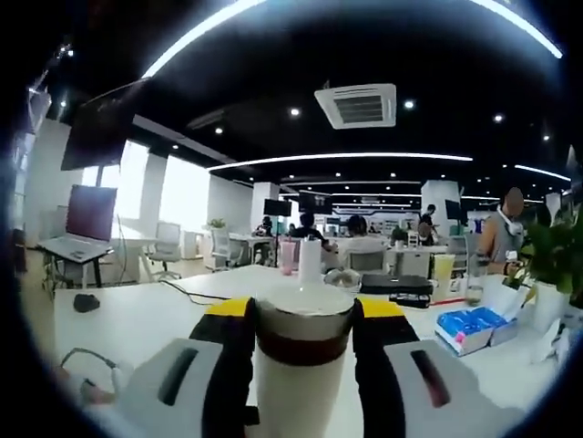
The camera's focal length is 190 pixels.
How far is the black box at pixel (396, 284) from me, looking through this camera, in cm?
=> 72.6
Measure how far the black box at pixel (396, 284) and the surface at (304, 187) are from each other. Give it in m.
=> 5.173
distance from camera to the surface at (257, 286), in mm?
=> 765
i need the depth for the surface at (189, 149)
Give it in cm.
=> 409.2
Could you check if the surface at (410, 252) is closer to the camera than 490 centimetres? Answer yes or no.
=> yes
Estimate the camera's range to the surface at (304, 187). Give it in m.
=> 5.775
